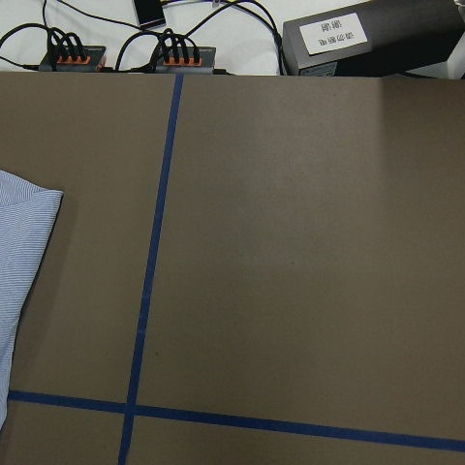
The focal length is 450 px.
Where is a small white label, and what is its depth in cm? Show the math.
Position in the image: (338, 33)
Edge pixels: (304, 41), (361, 26)
Span in the image = √((361 − 304)² + (41 − 26)²) = 59 px
Real span ≈ 7.9 cm
Depth = focal length × real span / span in the image = 450 × 7.9 / 59 = 60.3 cm
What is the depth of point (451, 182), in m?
0.493
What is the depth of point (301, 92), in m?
0.544
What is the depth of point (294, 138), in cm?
52.7
